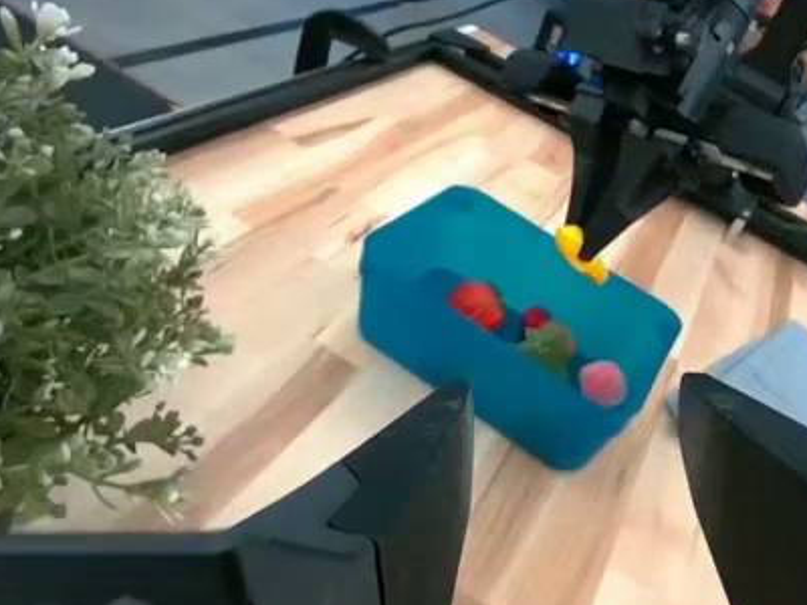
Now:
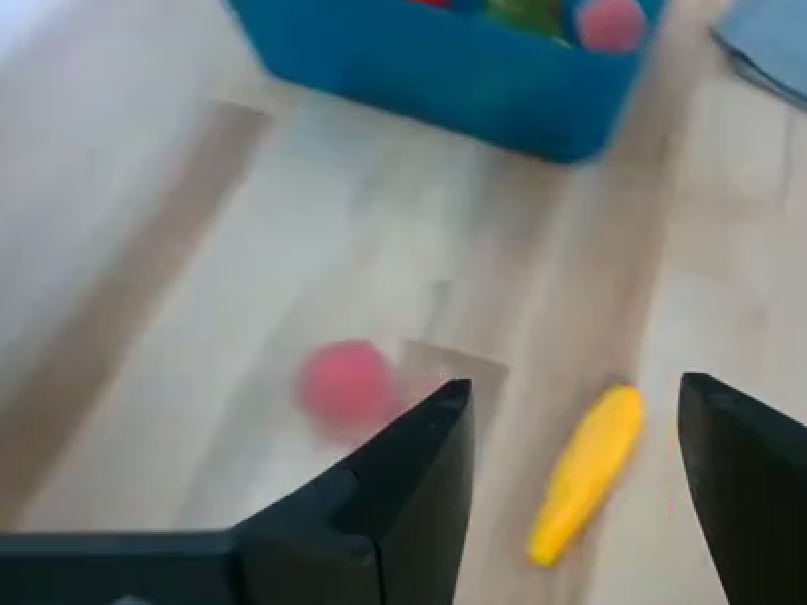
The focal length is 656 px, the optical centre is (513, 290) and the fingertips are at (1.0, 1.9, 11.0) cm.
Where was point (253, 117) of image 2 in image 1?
[344, 365]
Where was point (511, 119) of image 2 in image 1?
[527, 428]
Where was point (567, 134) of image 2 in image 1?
[560, 449]
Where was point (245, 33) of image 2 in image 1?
[361, 308]
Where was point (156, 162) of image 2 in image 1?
[268, 375]
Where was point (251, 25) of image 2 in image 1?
[370, 306]
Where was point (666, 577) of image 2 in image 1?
out of view
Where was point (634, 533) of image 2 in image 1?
out of view
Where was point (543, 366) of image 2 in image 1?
out of view
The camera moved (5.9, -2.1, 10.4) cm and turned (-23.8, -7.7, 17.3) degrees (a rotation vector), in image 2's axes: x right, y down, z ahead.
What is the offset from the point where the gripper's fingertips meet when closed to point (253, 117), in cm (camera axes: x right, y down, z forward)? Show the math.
Match in image 1: (344, 365)
Lens distortion: small
Without the rotation = (344, 365) rotated by (23.8, 7.7, -17.3) degrees = (420, 126)
Shift in x = 420 - 253 = 167 px
Pixels from centre = 420 - 513 = -93 px
Depth = (focal length * move right - pixels from centre * move ahead) / shift = (656 * 5.9 - (-93) * 10.4) / 167 = (3870.4 - (-967.2)) / 167 = 4837.6 / 167 = 29.0 cm
Right of the camera = (x - centre x) * depth / focal length = (253 - 513) * 29.0 / 656 = -11.5 cm
Down from the camera = (y - centre y) * depth / focal length = (117 - 290) * 29.0 / 656 = -7.6 cm
Offset = (right, down, depth) - fingertips = (-11.5, -7.6, 29.0) - (1.0, 1.9, 11.0) = (-12.5, -9.5, 18.0) cm
Between the fingers? no
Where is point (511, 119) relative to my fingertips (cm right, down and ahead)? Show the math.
Match in image 1: (527, 428)
Lens distortion: small
Without the rotation = (527, 428) rotated by (23.8, 7.7, -17.3) degrees = (615, 131)
Shift in x = 615 - 511 = 104 px
Pixels from centre = 615 - 513 = 102 px
Depth = (focal length * move right - pixels from centre * move ahead) / shift = (656 * 5.9 - 102 * 10.4) / 104 = (3870.4 - 1060.8) / 104 = 2809.6 / 104 = 27.0 cm
Right of the camera = (x - centre x) * depth / focal length = (511 - 513) * 27.0 / 656 = -0.1 cm
Down from the camera = (y - centre y) * depth / focal length = (119 - 290) * 27.0 / 656 = -7.0 cm
Offset = (right, down, depth) - fingertips = (-0.1, -7.0, 27.0) - (1.0, 1.9, 11.0) = (-1.1, -8.9, 16.0) cm
Between the fingers? no
